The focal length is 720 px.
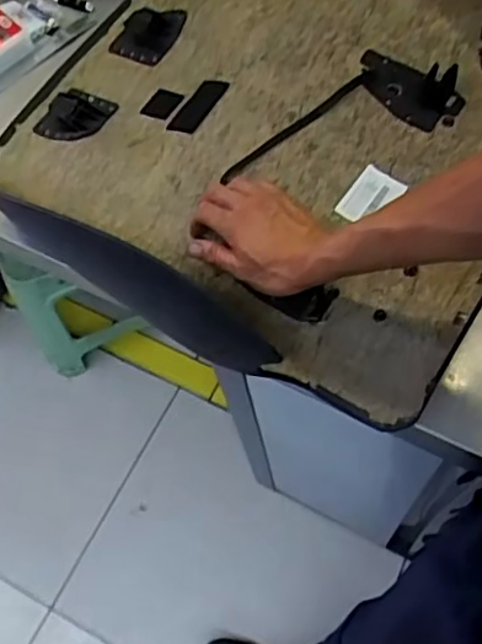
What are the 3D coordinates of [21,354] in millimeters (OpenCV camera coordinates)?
(-500, 73, 1654)

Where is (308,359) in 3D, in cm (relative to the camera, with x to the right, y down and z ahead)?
(6.6, 3.7, 70.6)

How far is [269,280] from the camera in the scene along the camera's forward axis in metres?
0.650

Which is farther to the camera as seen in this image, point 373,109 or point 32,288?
point 32,288

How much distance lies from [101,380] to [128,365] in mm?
69

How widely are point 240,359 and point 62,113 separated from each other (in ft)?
1.376

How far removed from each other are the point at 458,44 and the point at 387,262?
1.251ft

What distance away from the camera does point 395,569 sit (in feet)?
4.498

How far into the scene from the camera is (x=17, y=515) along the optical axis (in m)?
1.531

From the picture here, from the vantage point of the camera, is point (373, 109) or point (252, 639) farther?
point (252, 639)

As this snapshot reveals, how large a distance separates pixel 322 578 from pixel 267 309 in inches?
33.88

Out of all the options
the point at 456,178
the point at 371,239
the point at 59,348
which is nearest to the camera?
the point at 456,178

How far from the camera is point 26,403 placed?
1612 millimetres

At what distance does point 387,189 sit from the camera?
760 mm

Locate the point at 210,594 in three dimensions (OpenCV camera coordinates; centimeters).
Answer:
(-5.8, 53.1, 142.1)

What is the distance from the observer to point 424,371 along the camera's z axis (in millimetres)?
671

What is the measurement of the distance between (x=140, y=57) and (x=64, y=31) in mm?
131

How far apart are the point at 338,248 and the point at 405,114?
27.0cm

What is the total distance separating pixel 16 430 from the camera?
1588 mm

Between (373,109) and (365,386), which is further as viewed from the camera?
(373,109)

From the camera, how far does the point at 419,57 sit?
822mm

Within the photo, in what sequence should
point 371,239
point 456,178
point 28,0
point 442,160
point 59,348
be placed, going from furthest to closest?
point 59,348 > point 28,0 > point 442,160 > point 371,239 > point 456,178

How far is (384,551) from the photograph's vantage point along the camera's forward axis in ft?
4.507
